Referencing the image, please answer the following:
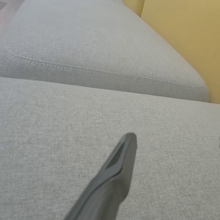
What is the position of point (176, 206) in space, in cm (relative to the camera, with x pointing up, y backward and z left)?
(-8.4, -17.3, -5.5)

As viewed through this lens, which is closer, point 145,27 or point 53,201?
point 53,201

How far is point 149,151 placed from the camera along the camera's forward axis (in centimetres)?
22.9

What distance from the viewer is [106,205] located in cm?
7.2

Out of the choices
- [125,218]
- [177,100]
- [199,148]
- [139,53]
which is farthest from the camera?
[139,53]

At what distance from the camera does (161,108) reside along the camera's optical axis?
0.33 meters

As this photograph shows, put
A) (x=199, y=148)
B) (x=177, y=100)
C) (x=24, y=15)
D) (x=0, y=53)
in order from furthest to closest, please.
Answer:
1. (x=24, y=15)
2. (x=0, y=53)
3. (x=177, y=100)
4. (x=199, y=148)

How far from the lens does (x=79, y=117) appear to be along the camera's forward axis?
26.8 centimetres

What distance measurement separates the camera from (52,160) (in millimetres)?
203

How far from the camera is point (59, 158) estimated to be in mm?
207

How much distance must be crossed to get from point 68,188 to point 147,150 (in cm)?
8.9

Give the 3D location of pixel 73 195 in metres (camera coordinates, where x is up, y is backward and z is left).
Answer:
(-0.066, -0.176, 0.027)

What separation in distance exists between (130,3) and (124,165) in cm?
182.7

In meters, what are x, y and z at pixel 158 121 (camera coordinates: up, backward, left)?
(-0.015, -0.291, -0.066)

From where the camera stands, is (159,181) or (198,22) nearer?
(159,181)

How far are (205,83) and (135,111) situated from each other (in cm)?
48.6

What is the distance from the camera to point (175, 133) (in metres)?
0.27

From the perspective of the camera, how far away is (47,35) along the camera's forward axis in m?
0.55

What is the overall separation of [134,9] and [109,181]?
1.70 m

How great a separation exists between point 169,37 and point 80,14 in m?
0.44

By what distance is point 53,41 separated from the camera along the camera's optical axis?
0.54 metres

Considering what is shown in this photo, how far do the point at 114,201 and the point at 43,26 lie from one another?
1.933 ft

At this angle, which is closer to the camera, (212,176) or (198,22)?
(212,176)
